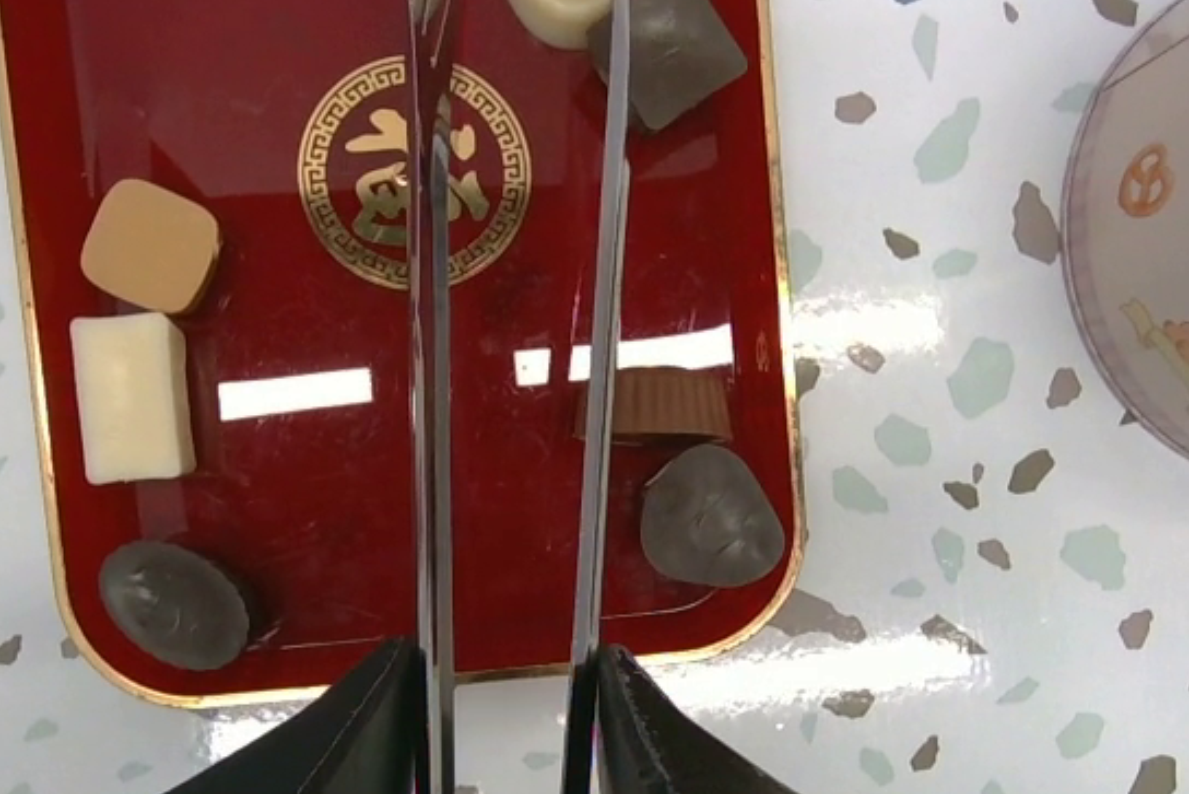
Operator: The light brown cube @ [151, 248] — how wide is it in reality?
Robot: It's about 1.1 inches across.
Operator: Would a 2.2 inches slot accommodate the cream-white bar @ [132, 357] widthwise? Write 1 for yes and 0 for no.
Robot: 1
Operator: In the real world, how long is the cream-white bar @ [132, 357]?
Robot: I'd put the cream-white bar @ [132, 357] at 1.4 inches.
